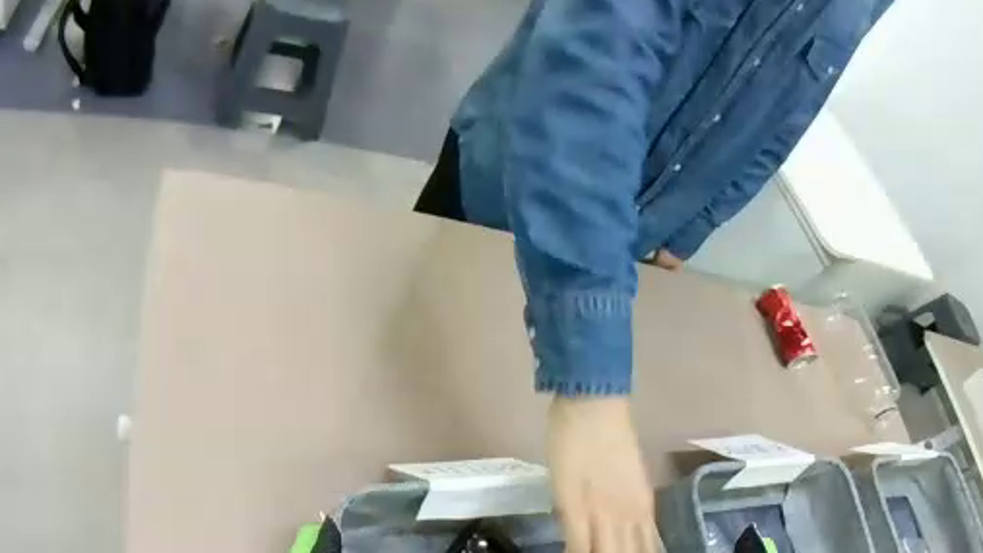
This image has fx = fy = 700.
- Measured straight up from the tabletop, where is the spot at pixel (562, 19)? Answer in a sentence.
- The spot at pixel (562, 19) is 32.3 centimeters above the tabletop.
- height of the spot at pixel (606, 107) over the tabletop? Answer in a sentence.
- Relative to the tabletop, the height of the spot at pixel (606, 107) is 30.4 centimeters.
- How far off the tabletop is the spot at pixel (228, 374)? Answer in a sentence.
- Measured up from the tabletop, the spot at pixel (228, 374) is at 0.0 centimeters.
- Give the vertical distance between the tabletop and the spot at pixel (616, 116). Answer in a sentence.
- The spot at pixel (616, 116) is 30.2 centimeters above the tabletop.
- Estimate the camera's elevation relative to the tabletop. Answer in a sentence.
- The camera is 54.5 centimeters above the tabletop.
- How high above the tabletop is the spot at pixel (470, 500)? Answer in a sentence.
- The spot at pixel (470, 500) is 7.2 centimeters above the tabletop.
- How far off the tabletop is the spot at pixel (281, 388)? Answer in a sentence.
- Relative to the tabletop, the height of the spot at pixel (281, 388) is 0.0 centimeters.
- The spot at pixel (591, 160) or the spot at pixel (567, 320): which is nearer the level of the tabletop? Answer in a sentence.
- The one that's lower is the spot at pixel (567, 320).
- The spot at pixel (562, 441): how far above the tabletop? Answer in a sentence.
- Relative to the tabletop, the height of the spot at pixel (562, 441) is 16.2 centimeters.
